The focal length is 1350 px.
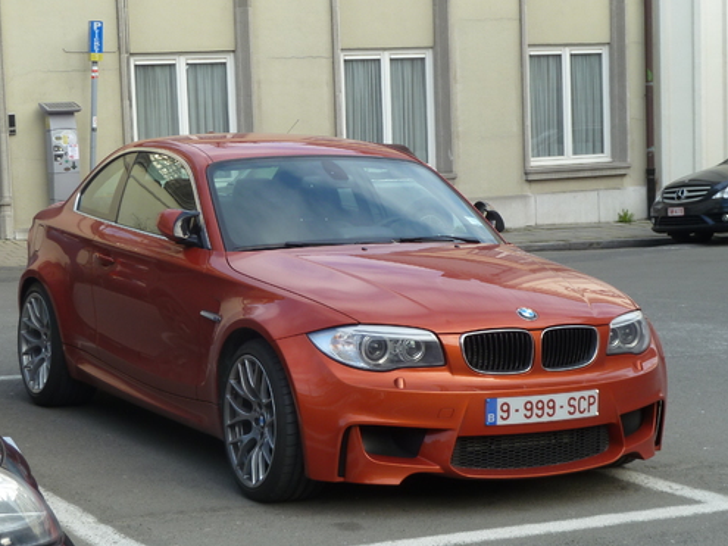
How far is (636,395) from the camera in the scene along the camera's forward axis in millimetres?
5764

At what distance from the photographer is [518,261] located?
6.46 m

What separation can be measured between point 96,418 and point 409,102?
16032 millimetres

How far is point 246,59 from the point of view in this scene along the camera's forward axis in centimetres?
2121

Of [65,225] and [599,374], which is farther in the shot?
[65,225]

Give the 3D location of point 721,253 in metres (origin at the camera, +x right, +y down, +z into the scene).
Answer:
(4.66, -0.25, 17.63)

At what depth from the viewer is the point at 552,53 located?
2413 cm

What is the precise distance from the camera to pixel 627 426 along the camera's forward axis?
19.3 feet

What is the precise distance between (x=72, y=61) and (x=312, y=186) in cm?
1407

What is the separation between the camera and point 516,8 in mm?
23264

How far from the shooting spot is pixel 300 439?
5.49m

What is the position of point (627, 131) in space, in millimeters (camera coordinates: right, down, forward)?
(4782, -2565, 24558)

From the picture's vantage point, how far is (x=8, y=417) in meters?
7.63

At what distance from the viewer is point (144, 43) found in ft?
67.7

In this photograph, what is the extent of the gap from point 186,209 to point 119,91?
14.3 m

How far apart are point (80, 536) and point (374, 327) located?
4.59ft

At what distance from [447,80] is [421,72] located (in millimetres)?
513

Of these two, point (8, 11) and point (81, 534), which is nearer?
point (81, 534)

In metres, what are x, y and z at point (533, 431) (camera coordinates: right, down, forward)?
(0.68, 0.64, 5.47)

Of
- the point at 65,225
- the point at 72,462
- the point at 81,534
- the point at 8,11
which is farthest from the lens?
the point at 8,11

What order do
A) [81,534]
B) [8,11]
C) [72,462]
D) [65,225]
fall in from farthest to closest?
[8,11] → [65,225] → [72,462] → [81,534]

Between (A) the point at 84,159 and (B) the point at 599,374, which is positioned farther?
(A) the point at 84,159

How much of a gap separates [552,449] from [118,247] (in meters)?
2.67
